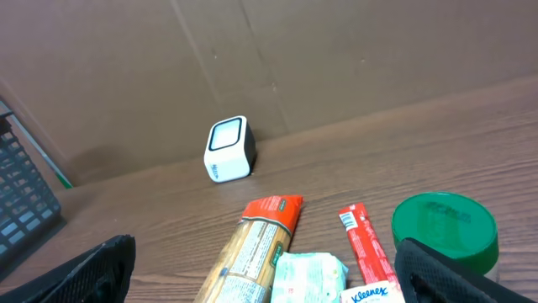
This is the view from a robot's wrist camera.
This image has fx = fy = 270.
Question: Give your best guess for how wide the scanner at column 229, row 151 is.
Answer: Around 11.5 cm, I'd say.

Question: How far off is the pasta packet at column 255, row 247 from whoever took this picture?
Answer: I'd say 31.2 cm.

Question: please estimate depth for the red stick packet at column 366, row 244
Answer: Roughly 29.3 cm from the viewpoint.

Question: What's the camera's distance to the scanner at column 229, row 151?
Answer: 53.3 cm or so.

